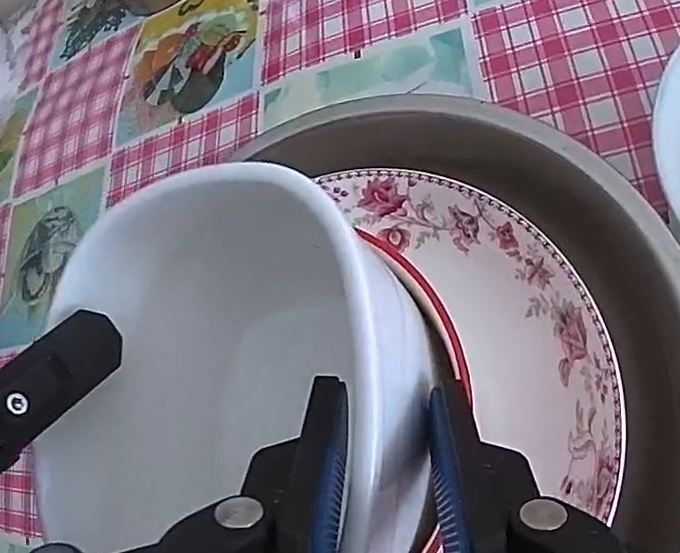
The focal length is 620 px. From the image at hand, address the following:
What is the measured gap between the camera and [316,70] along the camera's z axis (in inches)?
12.34

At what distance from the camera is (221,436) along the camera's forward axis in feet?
0.533

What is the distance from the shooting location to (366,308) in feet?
0.338

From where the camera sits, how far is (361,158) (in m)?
0.221

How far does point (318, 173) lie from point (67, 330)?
0.114m

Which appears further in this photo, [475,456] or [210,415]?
[210,415]

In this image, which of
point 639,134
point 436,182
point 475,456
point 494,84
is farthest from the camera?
point 494,84

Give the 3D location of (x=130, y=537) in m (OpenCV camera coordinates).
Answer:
(-0.057, 0.070, 0.148)

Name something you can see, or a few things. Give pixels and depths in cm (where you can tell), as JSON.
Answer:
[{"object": "floral plate", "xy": [545, 360], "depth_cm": 18.2}, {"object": "checked tablecloth", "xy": [566, 27], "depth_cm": 24.9}, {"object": "white bowl", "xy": [216, 360], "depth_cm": 16.7}, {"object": "metal basin", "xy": [677, 269], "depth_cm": 15.0}, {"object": "red-rimmed bowl", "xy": [435, 318]}]

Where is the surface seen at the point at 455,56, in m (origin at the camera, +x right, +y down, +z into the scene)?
(0.054, -0.104, 0.276)

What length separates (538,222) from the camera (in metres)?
0.180

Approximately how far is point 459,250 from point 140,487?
12.6cm

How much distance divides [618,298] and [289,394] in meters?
0.095

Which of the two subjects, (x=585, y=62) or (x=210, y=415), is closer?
(x=210, y=415)

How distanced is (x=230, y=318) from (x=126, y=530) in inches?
2.61

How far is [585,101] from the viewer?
23.6 cm

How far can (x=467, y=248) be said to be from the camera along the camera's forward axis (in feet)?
0.661

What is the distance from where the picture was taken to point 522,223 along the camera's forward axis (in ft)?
0.581
